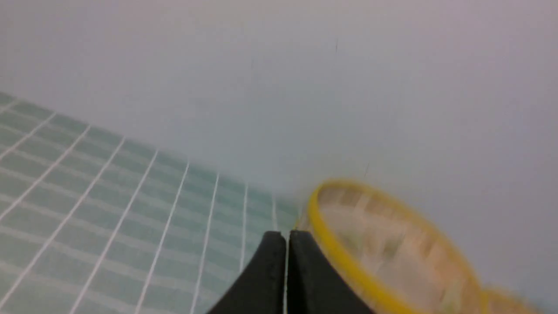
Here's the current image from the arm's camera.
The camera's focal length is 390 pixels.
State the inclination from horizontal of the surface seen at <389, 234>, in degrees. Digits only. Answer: 4
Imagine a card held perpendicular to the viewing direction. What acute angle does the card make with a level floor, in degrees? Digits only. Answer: 67
